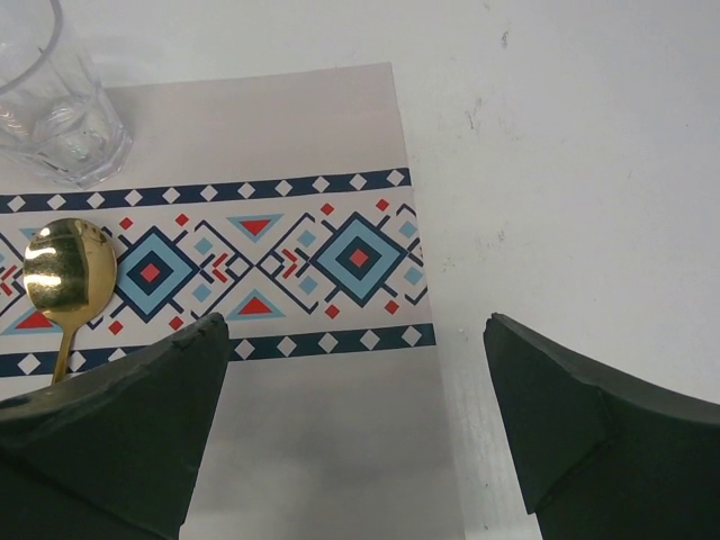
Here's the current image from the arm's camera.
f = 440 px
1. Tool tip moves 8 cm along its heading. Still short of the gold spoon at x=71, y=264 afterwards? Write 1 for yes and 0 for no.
0
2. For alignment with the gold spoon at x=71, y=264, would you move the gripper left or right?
left
